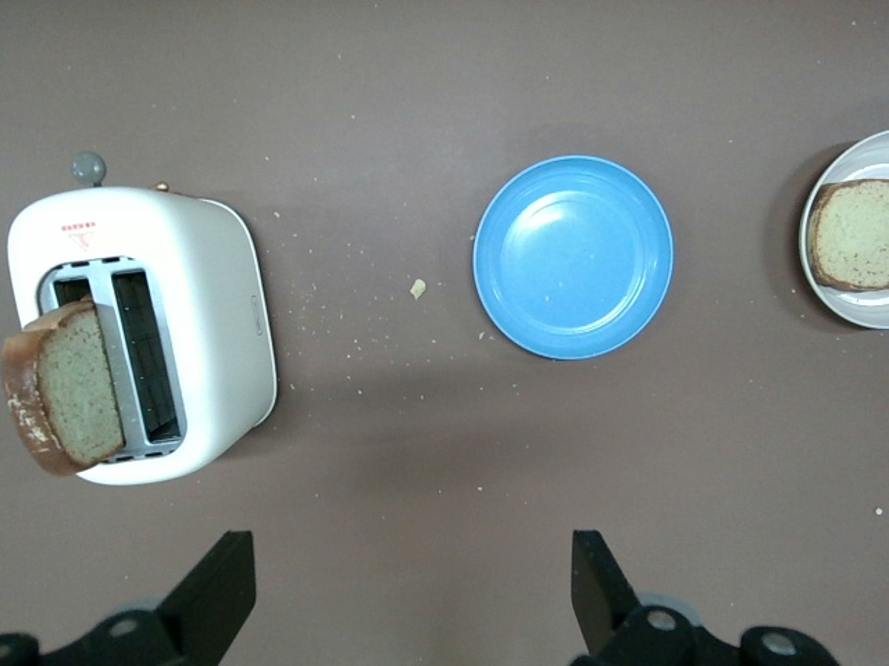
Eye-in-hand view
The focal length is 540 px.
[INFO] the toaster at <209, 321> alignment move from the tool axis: left by 172 mm; up by 54 mm
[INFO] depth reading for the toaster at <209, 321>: 405 mm
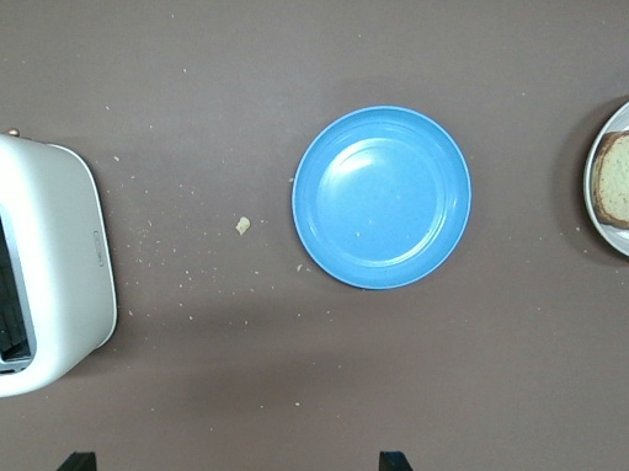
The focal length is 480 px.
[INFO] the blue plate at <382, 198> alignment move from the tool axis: right by 136 mm; up by 123 mm
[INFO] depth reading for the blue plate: 538 mm
